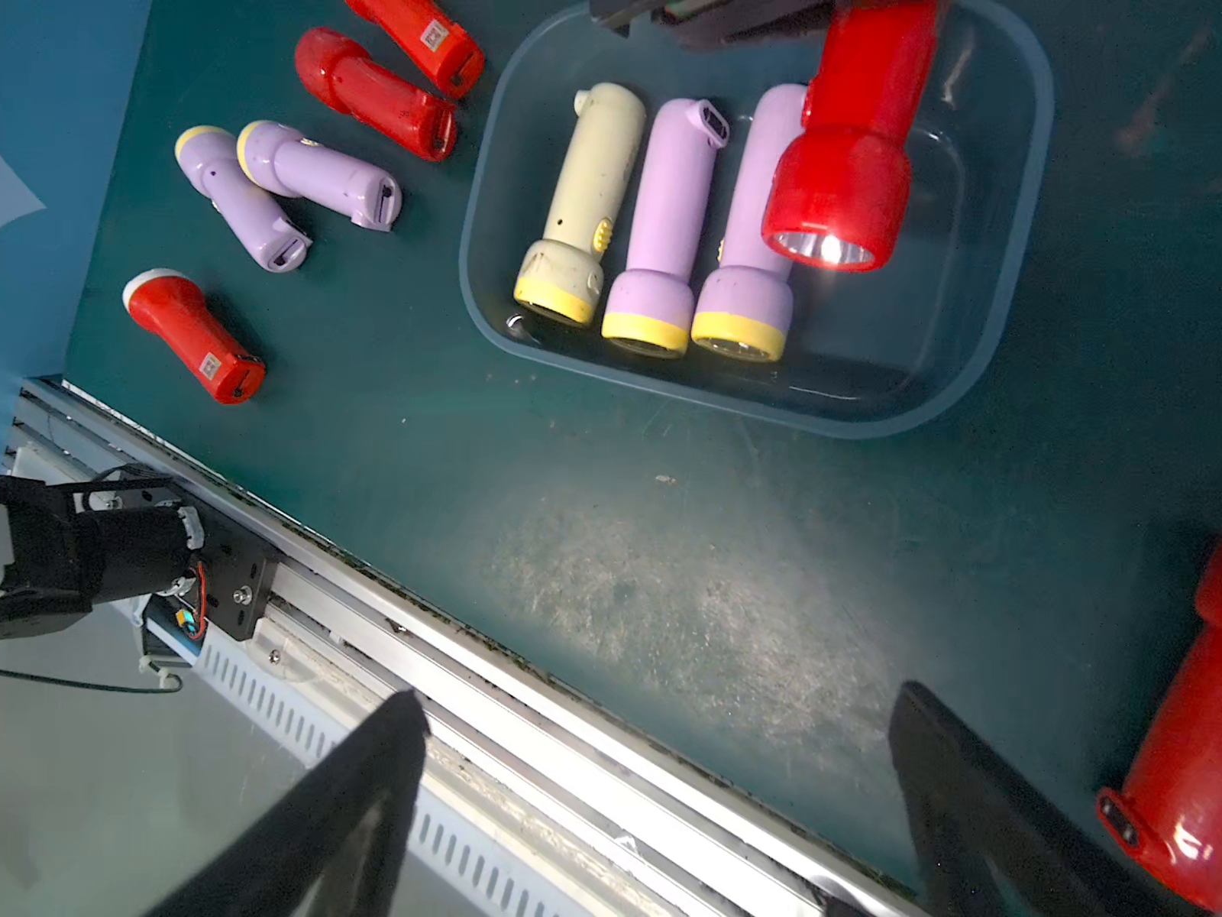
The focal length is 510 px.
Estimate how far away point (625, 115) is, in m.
0.281
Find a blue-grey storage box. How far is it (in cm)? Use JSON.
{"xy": [1021, 238], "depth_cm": 18.3}
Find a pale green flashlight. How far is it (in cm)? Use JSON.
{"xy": [582, 208], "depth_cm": 27.8}
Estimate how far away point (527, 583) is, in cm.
31.7
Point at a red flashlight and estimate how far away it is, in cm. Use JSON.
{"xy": [853, 150], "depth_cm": 17.0}
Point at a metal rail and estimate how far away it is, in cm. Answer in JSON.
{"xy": [477, 659], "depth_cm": 32.3}
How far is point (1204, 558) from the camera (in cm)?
21.2
